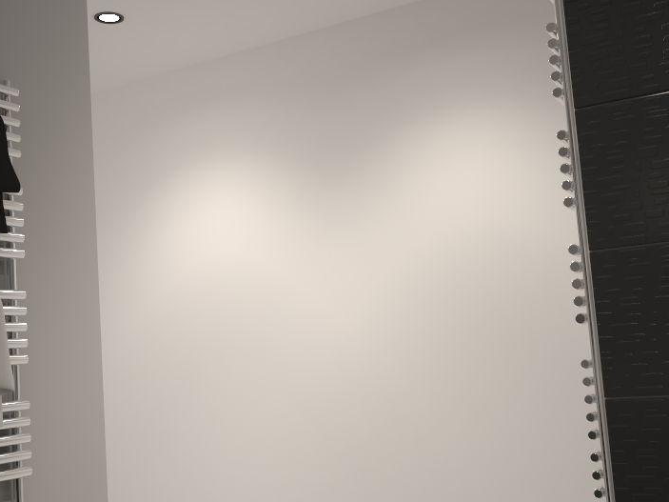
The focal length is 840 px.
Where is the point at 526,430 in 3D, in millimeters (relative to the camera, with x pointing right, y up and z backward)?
(653, -608, -2843)

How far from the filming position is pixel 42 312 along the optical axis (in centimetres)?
193

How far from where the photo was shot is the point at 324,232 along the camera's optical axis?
10.8ft

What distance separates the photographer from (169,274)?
3.67 metres

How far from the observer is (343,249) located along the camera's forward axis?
325cm

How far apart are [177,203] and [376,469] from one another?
143 centimetres

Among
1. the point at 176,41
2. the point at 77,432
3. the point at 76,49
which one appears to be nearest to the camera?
the point at 77,432

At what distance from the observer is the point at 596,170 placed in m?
1.61

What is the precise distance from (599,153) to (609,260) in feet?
0.68

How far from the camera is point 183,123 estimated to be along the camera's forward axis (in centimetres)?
369

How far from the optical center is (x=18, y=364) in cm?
181

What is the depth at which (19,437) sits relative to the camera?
5.84ft

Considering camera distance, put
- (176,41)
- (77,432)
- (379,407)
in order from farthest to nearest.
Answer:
1. (176,41)
2. (379,407)
3. (77,432)

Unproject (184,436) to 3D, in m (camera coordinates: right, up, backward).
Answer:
(-0.63, -0.78, -3.57)

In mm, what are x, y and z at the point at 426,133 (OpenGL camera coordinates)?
(340, 431, -3104)

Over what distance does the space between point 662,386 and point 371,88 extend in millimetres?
1971

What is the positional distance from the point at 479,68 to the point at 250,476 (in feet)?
5.96

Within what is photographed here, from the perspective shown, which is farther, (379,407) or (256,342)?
(256,342)

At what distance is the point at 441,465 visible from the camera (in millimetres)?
2988

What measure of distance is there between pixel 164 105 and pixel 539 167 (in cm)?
173

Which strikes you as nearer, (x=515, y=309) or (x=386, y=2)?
(x=515, y=309)

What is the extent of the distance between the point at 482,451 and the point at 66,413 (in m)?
1.52

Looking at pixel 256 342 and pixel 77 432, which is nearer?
pixel 77 432
